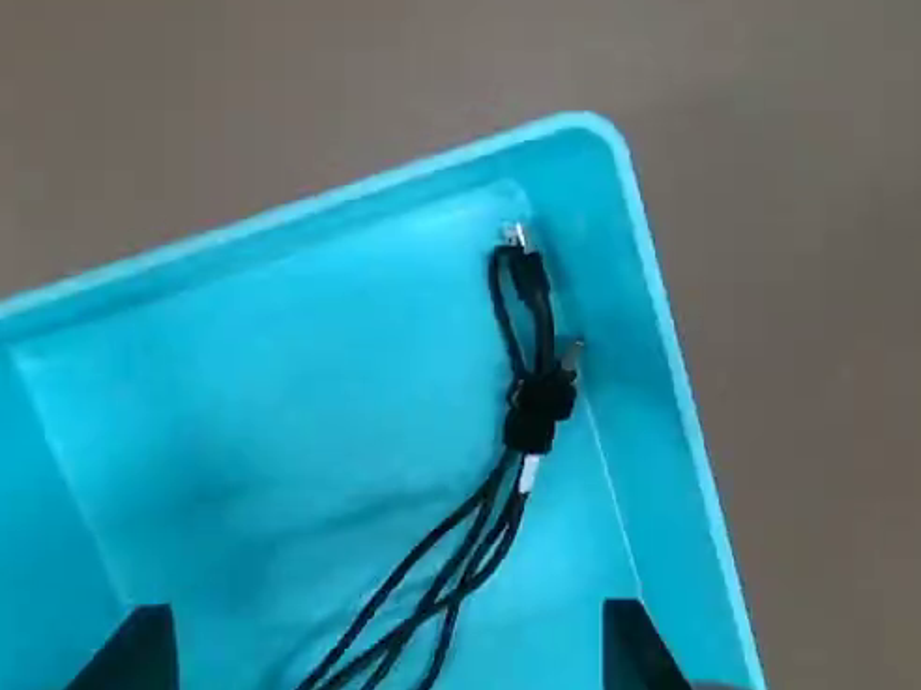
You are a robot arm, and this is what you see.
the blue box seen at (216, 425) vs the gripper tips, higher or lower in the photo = Higher.
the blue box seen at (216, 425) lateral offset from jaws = Left by 8.7 cm.
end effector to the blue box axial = 15.9 cm.
